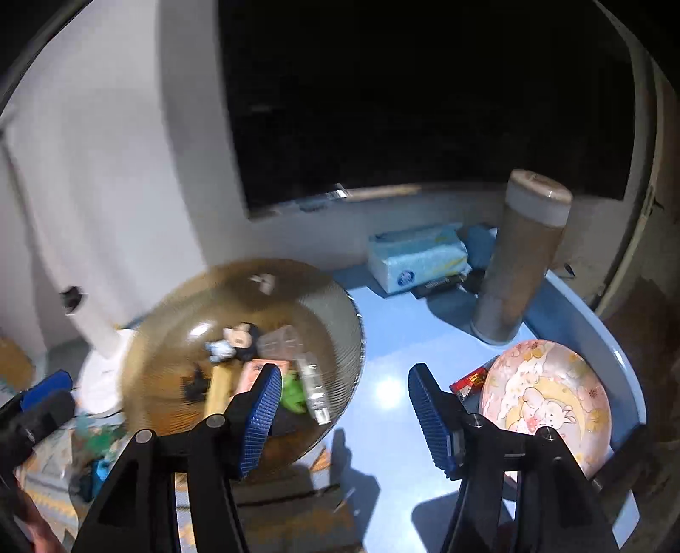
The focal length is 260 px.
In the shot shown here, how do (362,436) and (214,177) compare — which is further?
(214,177)

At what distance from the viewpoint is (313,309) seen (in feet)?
1.048

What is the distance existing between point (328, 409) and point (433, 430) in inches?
5.52

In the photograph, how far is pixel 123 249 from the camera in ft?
0.894

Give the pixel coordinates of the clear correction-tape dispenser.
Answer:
(315, 389)

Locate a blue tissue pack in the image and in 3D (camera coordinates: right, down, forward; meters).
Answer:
(419, 255), at (0.103, -0.061, 0.340)

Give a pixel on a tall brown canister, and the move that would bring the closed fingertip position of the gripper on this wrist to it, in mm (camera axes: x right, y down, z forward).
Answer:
(519,264), offset (173, -73, 86)

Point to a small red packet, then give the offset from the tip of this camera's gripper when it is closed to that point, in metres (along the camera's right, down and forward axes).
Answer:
[470,379], offset (0.137, 0.048, 0.123)

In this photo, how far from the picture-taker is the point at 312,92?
6.21 inches

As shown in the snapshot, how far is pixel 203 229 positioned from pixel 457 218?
0.392m

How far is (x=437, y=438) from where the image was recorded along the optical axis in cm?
7.5

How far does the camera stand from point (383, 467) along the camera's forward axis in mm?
203

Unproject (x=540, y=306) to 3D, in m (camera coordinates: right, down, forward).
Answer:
(0.255, 0.006, 0.269)

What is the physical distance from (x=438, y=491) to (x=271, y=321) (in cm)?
27.7

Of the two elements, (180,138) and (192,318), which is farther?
(192,318)

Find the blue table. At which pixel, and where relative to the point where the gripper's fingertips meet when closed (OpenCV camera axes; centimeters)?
(391, 340), offset (5.8, 1.1, 18.1)

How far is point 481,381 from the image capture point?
24.7cm

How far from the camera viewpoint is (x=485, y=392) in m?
0.214

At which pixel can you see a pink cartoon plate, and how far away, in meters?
(548,400), 0.213 meters

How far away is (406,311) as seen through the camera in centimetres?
34.4

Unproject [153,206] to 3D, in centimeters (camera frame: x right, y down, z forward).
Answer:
(-24.5, -12.3, 25.7)

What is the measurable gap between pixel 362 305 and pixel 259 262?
15.0 centimetres

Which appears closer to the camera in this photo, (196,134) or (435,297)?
(196,134)
